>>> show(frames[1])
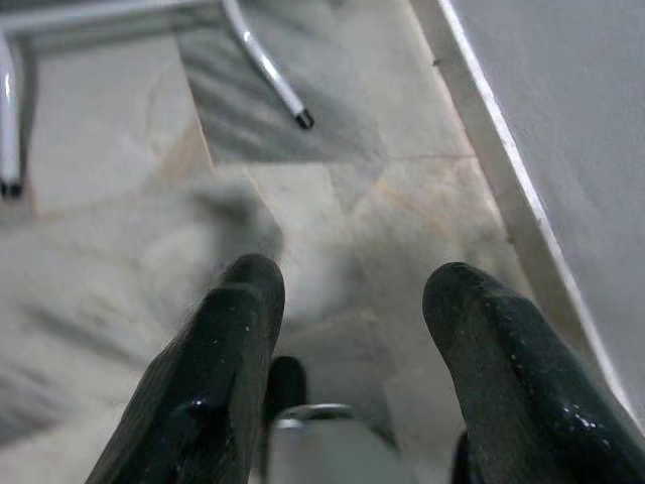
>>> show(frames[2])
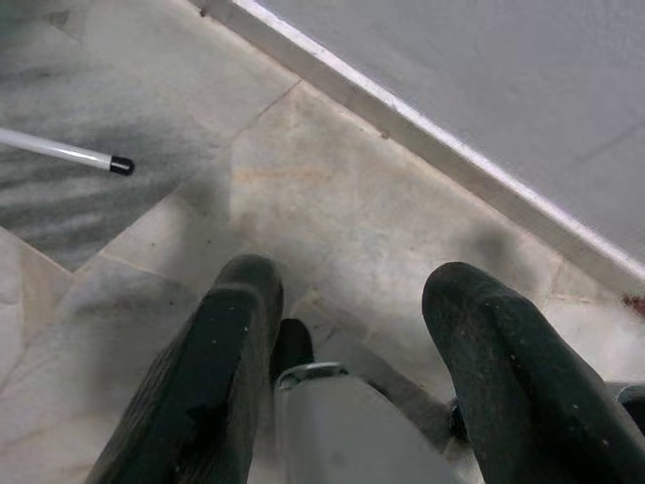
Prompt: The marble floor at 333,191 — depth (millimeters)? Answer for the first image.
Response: 737

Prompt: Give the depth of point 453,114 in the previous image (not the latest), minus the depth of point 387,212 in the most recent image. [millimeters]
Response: 150

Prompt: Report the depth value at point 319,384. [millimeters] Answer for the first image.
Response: 657

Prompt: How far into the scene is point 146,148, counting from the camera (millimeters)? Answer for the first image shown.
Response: 715

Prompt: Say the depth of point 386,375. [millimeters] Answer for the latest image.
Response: 631

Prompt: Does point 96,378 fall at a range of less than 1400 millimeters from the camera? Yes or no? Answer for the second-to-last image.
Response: yes

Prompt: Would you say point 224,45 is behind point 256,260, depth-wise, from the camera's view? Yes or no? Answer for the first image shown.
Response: yes

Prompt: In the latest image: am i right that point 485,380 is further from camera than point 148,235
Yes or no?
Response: no

